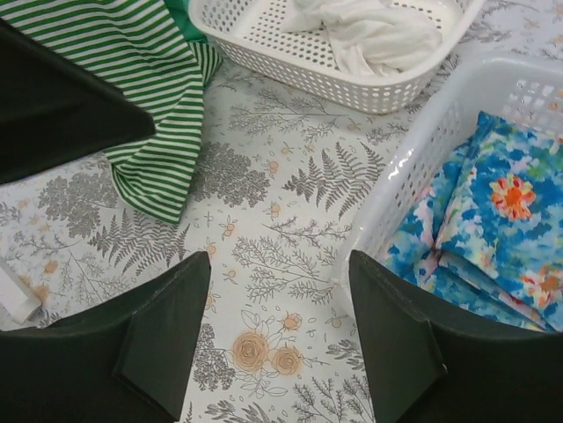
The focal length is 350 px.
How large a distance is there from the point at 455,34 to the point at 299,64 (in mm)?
158

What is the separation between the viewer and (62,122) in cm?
15.2

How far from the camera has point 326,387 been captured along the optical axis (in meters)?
0.34

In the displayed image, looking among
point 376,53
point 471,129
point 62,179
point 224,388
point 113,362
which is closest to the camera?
point 113,362

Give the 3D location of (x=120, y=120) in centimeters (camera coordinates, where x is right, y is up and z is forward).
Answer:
(-7.8, 4.6, 16.6)

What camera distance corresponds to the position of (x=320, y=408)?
33.4cm

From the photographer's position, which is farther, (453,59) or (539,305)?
(453,59)

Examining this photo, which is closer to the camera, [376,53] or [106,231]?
[376,53]

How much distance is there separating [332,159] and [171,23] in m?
0.24

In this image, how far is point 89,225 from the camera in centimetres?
49.2

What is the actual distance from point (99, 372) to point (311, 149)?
1.308 feet

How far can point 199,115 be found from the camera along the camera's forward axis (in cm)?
42.6

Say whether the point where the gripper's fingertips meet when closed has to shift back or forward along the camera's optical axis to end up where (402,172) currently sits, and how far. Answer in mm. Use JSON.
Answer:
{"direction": "forward", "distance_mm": 137}

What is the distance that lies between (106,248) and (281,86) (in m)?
0.33

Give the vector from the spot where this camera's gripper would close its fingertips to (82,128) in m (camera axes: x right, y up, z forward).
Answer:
(-0.090, 0.059, 0.008)

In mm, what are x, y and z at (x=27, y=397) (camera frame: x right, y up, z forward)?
(-37, -26, 49)

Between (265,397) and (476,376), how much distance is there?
13.42 inches

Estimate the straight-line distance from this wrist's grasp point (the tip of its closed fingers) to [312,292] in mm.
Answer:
237

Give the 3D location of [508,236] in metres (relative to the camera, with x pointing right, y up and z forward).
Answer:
(0.186, -0.017, 0.281)

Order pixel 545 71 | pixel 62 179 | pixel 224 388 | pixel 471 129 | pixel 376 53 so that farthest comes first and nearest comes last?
1. pixel 62 179
2. pixel 376 53
3. pixel 224 388
4. pixel 471 129
5. pixel 545 71

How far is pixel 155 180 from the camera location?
1.444 ft

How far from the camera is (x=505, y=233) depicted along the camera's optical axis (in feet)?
0.92

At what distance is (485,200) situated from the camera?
0.29 m

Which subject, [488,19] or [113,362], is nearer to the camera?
[113,362]

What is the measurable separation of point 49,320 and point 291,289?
331mm

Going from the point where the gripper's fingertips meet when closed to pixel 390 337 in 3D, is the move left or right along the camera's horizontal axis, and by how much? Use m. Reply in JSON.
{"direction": "right", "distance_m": 0.031}

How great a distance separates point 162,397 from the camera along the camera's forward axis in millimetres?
92
